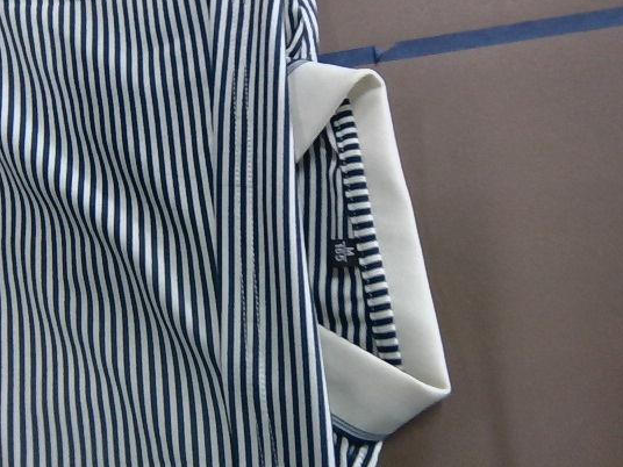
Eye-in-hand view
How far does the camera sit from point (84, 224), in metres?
0.279 m
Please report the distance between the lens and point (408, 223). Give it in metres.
0.264 m
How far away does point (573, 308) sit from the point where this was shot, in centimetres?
25.7 cm
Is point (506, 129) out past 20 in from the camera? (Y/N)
N
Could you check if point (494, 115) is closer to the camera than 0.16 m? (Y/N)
N
